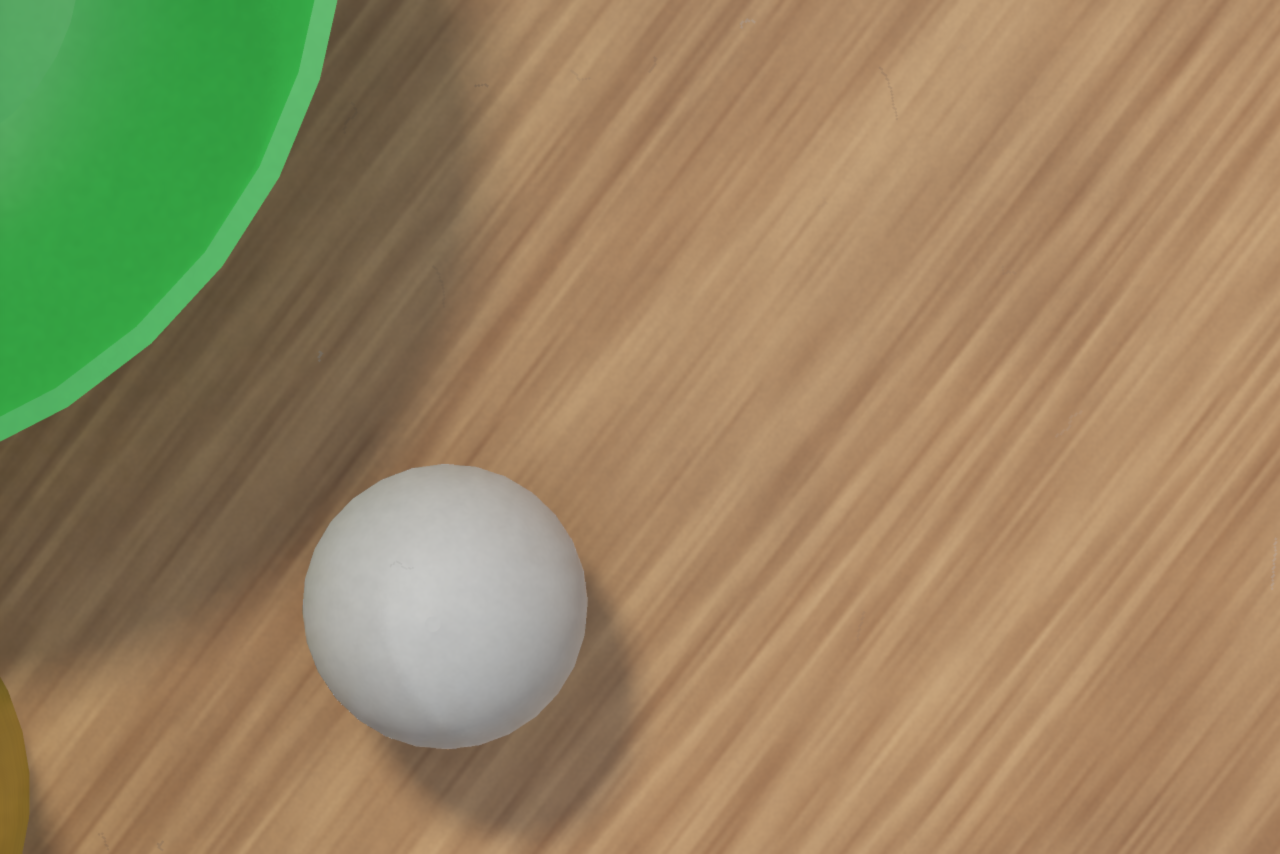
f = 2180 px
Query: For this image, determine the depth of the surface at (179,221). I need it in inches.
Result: 12.5 in
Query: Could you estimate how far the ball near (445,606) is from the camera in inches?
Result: 12.1 in
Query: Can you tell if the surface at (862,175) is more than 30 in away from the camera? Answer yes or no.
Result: No
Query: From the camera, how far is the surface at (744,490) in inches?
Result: 13.8 in
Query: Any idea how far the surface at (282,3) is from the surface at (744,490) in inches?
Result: 4.1 in
